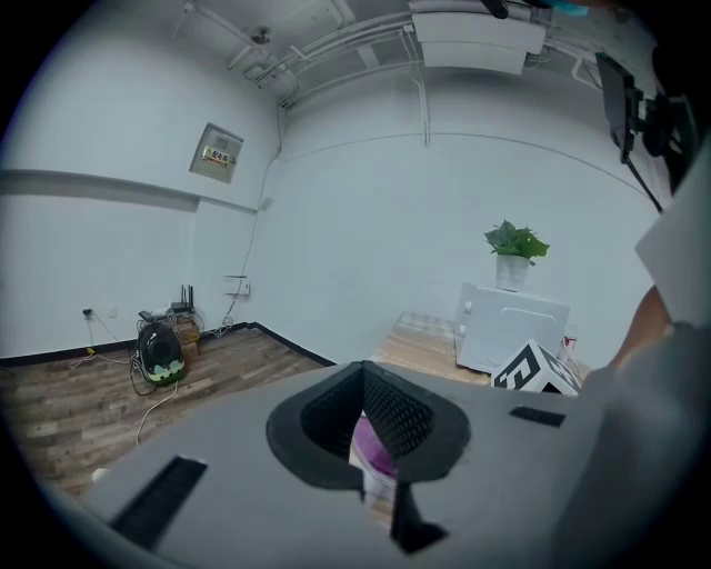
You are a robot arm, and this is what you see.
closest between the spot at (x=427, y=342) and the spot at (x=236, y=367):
spot at (x=427, y=342)
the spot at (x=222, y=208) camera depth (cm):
139.9
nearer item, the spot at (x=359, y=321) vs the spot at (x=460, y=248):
spot at (x=460, y=248)
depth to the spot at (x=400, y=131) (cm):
110.5
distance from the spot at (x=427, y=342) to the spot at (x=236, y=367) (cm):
152.1
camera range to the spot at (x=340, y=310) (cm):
140.7
